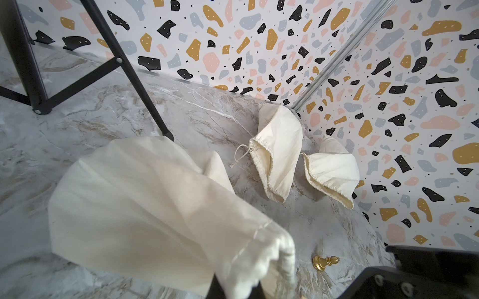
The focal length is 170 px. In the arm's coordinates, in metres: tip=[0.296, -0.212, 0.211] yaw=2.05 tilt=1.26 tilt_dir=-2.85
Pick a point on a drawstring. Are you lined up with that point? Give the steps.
Drawstring: pixel (232, 165)
Spot straight below the gripper: (163, 289)
Gap right in the picture ≈ 0.095 m
Gap up in the picture ≈ 0.230 m
Picture right, in the arm's axes = (cos(yaw), sin(yaw)) = (cos(2.05), sin(2.05)) = (-0.461, 0.887)
Picture up, in the arm's axes = (-sin(yaw), cos(yaw)) = (-0.887, -0.461)
Move = gap right × picture right + gap up × picture up = 0.095 × (-0.461, 0.887) + 0.230 × (-0.887, -0.461) = (-0.248, -0.022) m
New position = tip + move = (0.296, -0.212) + (-0.248, -0.022) = (0.048, -0.234) m
Length of the move = √((-0.248)² + (-0.022)²) = 0.249 m
Lined up (within 0.02 m)? 0.249 ≥ 0.02, so no
